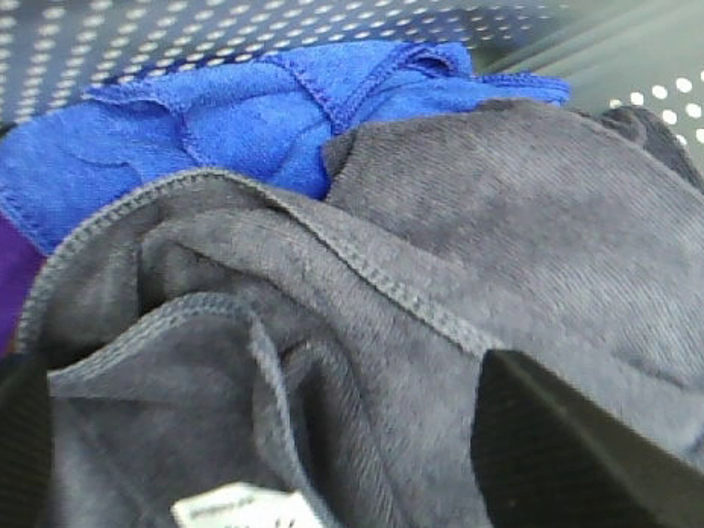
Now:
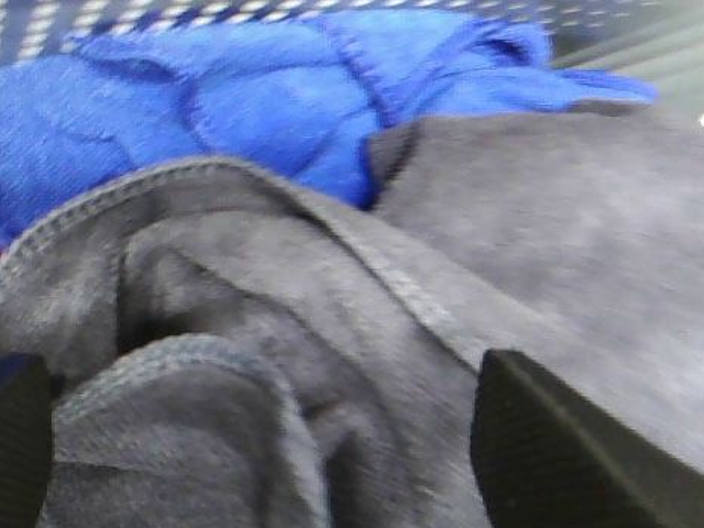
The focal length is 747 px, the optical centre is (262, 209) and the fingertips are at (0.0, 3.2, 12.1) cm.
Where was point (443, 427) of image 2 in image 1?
[383, 349]
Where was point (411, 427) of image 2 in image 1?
[361, 352]
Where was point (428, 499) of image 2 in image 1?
[376, 404]
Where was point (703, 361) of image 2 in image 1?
[576, 287]
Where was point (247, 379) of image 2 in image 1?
[233, 319]
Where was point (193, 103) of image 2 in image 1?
[185, 131]
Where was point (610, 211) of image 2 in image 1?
[500, 183]
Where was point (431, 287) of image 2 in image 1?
[366, 249]
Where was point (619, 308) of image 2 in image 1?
[508, 253]
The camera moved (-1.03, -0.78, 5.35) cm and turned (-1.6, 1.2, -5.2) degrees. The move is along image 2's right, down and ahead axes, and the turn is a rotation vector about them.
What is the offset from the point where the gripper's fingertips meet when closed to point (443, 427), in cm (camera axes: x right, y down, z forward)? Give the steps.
Same point in image 1: (383, 349)
Lens distortion: small
Without the rotation = (383, 349) rotated by (1.6, -1.2, 5.2) degrees = (354, 337)
Parallax in y = 337 - 427 = -90 px
Pixels from centre = 337 - 209 = 128 px
Depth = (focal length * move down - pixels from centre * move ahead) / parallax = (747 * (-0.78) - 128 * 5.35) / (-90) = (-582.66 - 684.8) / (-90) = -1267.46 / (-90) = 14.1 cm
Right of the camera = (x - centre x) * depth / focal length = (443 - 262) * 14.1 / 747 = 3.4 cm
Down from the camera = (y - centre y) * depth / focal length = (427 - 209) * 14.1 / 747 = 4.1 cm
Offset = (right, down, depth) - fingertips = (3.4, 4.1, 14.1) - (0.0, 3.2, 12.1) = (3.4, 0.9, 2.0) cm
Between the fingers? no
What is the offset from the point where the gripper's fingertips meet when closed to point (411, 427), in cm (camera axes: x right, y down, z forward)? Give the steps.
Same point in image 1: (361, 352)
Lens distortion: small
Without the rotation = (361, 352) rotated by (1.6, -1.2, 5.2) degrees = (332, 338)
Parallax in y = 338 - 427 = -89 px
Pixels from centre = 338 - 209 = 129 px
Depth = (focal length * move down - pixels from centre * move ahead) / parallax = (747 * (-0.78) - 129 * 5.35) / (-89) = (-582.66 - 690.15) / (-89) = -1272.81 / (-89) = 14.3 cm
Right of the camera = (x - centre x) * depth / focal length = (411 - 262) * 14.3 / 747 = 2.9 cm
Down from the camera = (y - centre y) * depth / focal length = (427 - 209) * 14.3 / 747 = 4.2 cm
Offset = (right, down, depth) - fingertips = (2.9, 4.2, 14.3) - (0.0, 3.2, 12.1) = (2.9, 1.0, 2.2) cm
Between the fingers? no
